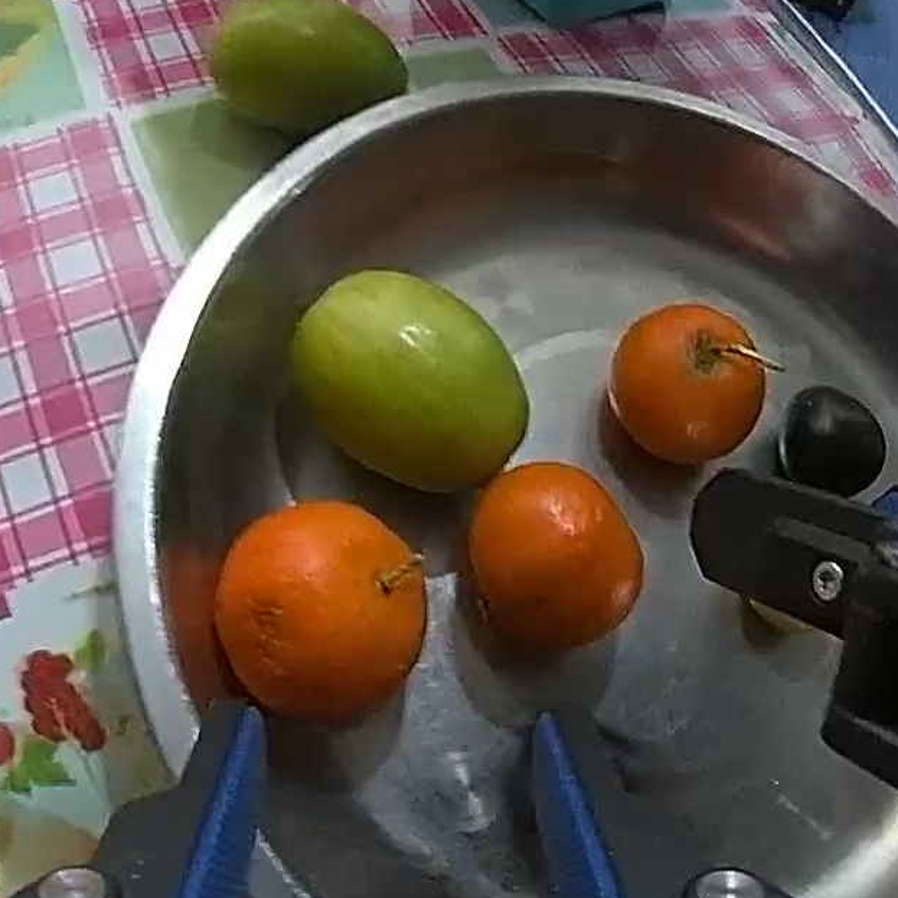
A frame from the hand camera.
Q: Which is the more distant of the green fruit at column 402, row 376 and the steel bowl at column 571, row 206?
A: The steel bowl
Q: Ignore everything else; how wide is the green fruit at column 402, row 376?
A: 4.9 centimetres
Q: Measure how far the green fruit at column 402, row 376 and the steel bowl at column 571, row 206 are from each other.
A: 9.2 centimetres
